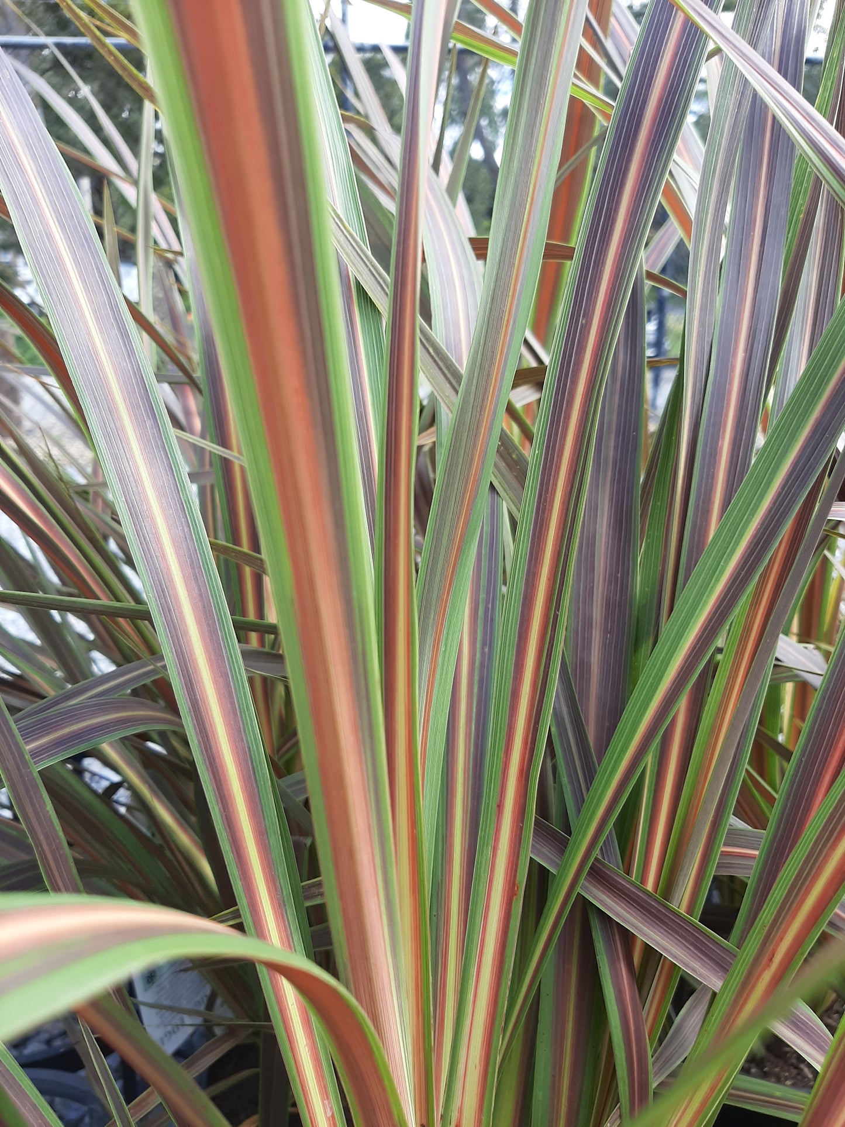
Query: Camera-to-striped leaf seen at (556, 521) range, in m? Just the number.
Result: 0.448
